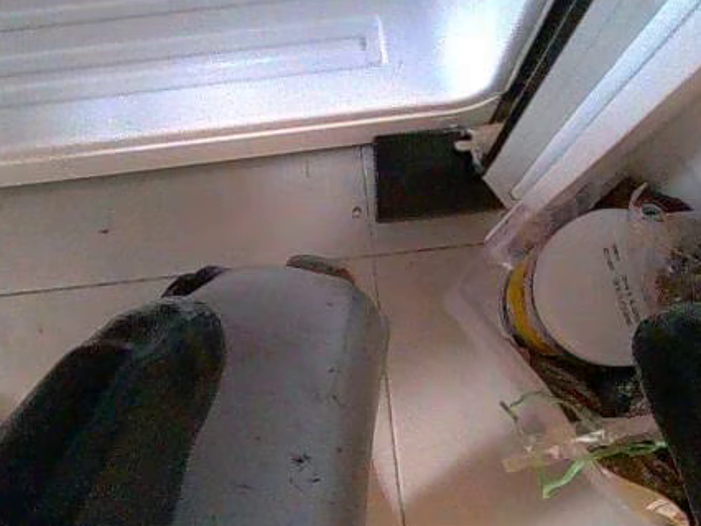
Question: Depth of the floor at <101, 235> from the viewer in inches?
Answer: Around 20.3 inches

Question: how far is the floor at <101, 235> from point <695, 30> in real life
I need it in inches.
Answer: Around 17.4 inches

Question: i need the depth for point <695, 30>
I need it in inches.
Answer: Around 7.1 inches

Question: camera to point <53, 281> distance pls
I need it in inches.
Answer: Around 20.7 inches

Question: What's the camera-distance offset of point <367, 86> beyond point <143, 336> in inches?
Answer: Around 12.4 inches

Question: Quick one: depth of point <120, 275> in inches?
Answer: Around 20.1 inches

